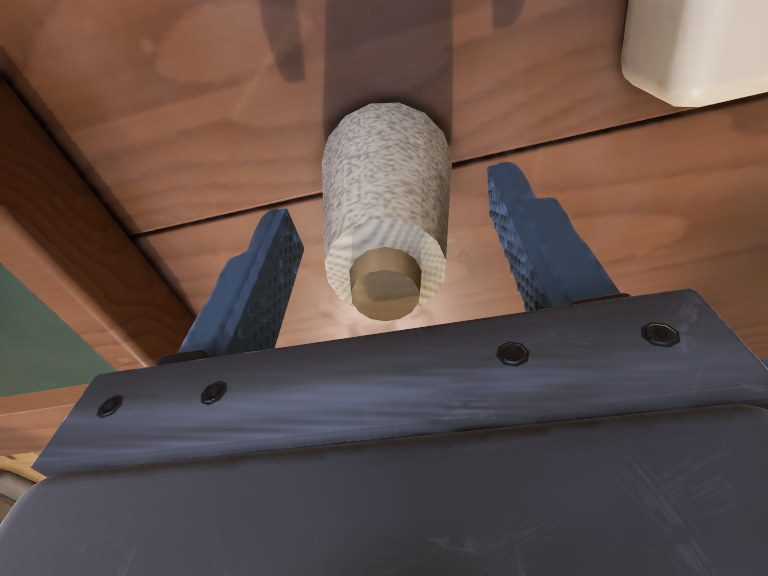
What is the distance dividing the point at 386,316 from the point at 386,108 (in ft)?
0.295

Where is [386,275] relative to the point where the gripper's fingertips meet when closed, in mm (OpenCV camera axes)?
(-1, 27, -42)

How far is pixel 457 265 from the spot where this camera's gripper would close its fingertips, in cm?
9.2

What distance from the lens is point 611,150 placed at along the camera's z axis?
7.26 inches

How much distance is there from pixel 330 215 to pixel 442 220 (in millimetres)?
37

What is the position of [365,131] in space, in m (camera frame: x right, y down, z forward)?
(-0.007, -0.059, 0.146)

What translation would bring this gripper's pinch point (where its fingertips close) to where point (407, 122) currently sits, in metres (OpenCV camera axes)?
(0.007, -0.034, 0.001)

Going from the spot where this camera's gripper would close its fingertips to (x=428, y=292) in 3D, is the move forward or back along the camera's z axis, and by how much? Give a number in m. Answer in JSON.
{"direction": "back", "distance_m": 0.024}

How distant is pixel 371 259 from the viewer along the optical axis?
0.361ft

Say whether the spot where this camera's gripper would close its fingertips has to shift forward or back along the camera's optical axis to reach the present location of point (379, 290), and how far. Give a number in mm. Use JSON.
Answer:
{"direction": "back", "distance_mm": 39}

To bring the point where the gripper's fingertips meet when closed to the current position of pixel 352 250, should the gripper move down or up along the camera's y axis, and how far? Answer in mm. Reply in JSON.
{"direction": "down", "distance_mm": 19}

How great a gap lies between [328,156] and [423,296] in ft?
0.238

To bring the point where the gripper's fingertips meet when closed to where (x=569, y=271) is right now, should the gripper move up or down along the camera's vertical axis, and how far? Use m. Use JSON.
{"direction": "down", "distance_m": 0.026}

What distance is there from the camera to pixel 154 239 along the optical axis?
0.220 meters

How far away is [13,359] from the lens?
8.34 inches

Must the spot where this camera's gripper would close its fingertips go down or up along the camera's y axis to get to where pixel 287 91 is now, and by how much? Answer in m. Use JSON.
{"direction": "up", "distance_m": 0.056}

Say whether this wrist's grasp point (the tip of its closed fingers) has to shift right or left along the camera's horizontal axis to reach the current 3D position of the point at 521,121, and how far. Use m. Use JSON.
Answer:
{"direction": "right", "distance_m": 0.061}

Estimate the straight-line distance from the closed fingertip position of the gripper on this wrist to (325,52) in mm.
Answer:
72

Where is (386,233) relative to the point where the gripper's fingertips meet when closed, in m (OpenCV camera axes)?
(-0.001, 0.014, -0.039)

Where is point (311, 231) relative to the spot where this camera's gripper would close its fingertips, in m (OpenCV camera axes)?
(-0.042, -0.001, 0.066)
